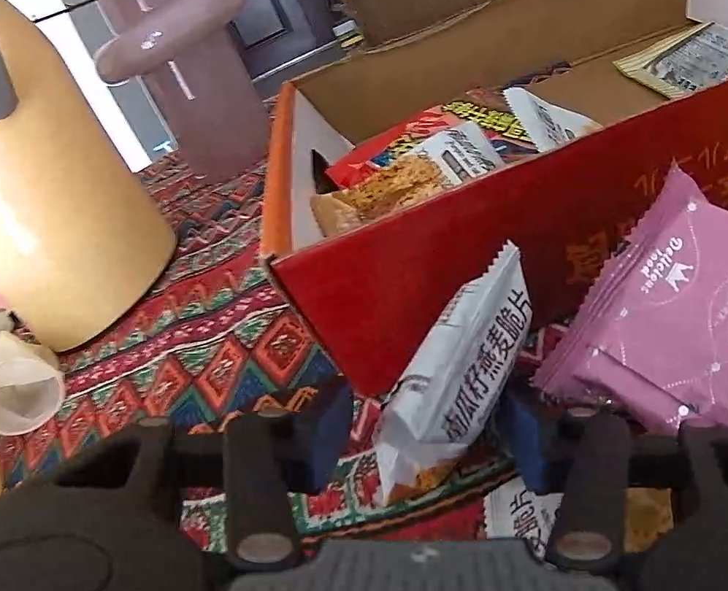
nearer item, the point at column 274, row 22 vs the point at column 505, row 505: point at column 505, row 505
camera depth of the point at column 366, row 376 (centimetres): 20
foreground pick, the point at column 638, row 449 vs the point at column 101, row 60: point at column 638, row 449
